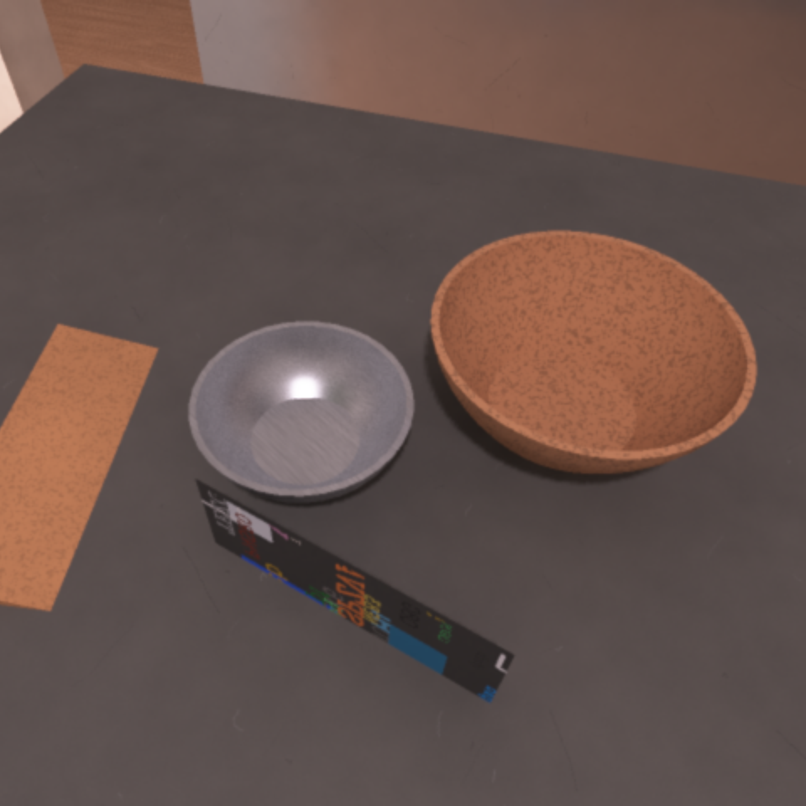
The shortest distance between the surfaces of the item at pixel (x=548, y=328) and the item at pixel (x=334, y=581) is 76 mm.
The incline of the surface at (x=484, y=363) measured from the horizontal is 52 deg.
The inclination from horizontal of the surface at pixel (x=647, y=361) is 54 deg.
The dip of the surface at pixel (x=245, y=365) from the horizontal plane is 63 deg.
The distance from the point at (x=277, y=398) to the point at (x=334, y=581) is 114 mm.
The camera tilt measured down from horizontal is 51 deg.
